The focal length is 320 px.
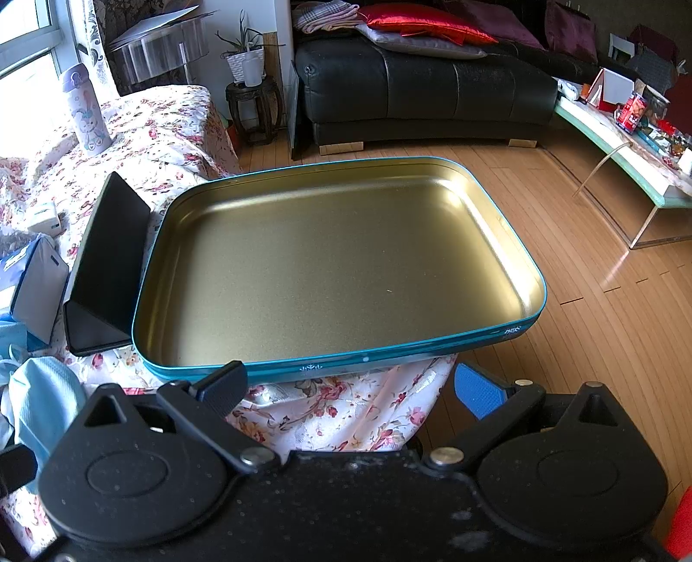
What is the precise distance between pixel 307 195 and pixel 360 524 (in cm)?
29.5

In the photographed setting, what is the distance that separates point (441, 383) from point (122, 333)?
23.0 cm

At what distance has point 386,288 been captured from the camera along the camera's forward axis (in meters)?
0.24

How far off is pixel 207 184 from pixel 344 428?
246 mm

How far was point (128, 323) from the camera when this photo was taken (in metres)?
0.19

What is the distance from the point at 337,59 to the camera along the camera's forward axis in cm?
77.7

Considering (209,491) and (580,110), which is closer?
(209,491)

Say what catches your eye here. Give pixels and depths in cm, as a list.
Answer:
- teal tin tray (303, 370): 17.1 cm

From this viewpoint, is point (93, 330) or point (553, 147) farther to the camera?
point (553, 147)

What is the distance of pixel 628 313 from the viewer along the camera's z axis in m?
0.63

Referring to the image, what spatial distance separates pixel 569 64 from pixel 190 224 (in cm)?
223.7

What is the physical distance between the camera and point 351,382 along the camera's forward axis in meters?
0.23

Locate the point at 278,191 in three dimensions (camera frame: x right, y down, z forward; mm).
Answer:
(-73, -92, 301)

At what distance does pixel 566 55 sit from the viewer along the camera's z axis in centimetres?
141.4

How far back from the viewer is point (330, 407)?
222 mm

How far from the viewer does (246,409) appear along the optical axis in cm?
19.7

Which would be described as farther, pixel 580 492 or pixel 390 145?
pixel 390 145

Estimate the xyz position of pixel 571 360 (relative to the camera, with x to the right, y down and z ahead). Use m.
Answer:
(0.466, 0.161, 0.563)
